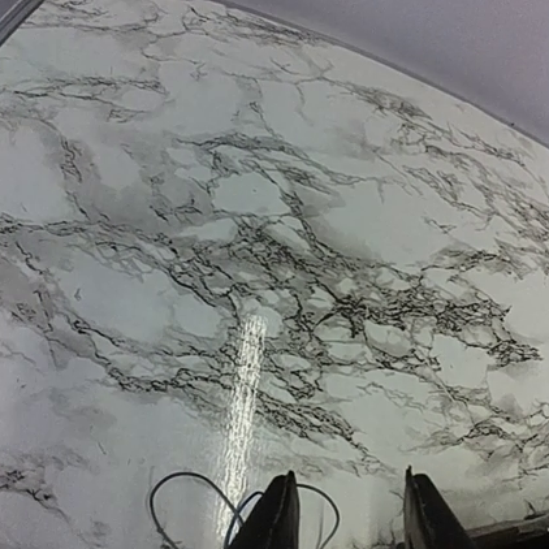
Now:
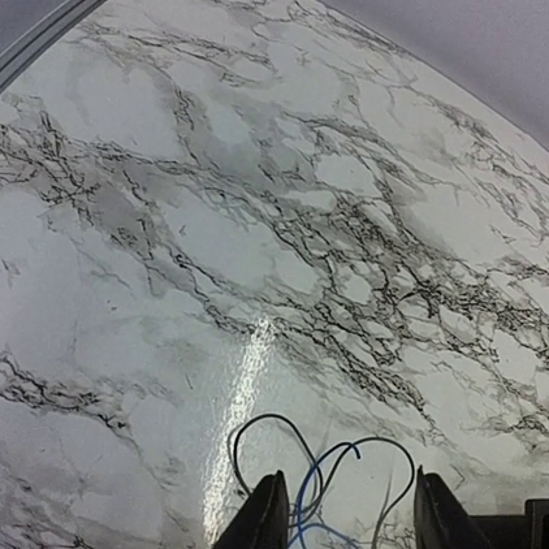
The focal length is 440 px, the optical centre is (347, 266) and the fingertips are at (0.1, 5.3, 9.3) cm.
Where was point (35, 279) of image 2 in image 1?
out of view
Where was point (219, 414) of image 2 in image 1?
[134, 475]
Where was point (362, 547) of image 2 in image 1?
out of view
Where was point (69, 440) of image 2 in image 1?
[5, 516]
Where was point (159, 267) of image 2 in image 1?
[59, 337]
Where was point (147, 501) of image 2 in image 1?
out of view
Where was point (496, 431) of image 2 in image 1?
[442, 445]
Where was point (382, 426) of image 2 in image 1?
[306, 464]
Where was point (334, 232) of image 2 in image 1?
[237, 263]
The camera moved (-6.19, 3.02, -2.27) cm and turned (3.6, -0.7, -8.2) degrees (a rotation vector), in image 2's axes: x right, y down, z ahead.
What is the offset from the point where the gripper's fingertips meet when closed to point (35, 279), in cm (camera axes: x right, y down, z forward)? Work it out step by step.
In image 1: out of view, so can't triangulate
Depth ≈ 19.9 cm
Right of the camera ≈ -17.1 cm
Down from the camera ≈ 0.7 cm
From the fingertips = (right, down, depth) − fingertips = (-17.1, 0.7, 19.9) − (0.1, 5.3, 9.3) = (-17.2, -4.6, 10.6) cm
Between the fingers? no
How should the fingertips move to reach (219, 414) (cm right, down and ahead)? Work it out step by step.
In image 1: (134, 475)
Lens distortion: too large to triangulate
Depth ≈ 22.1 cm
Right of the camera ≈ -6.9 cm
Down from the camera ≈ 8.0 cm
From the fingertips = (right, down, depth) − fingertips = (-6.9, 8.0, 22.1) − (0.1, 5.3, 9.3) = (-7.0, 2.7, 12.8) cm
Between the fingers? no
